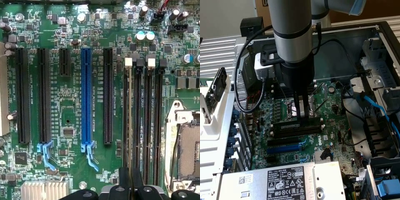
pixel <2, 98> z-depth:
19.2 centimeters
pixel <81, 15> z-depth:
19.1 centimeters
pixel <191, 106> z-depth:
19.3 centimeters
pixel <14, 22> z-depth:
19.6 centimeters
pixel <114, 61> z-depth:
19.4 centimeters
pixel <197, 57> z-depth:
18.2 centimeters
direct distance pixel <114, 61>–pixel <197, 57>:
7.9 centimeters
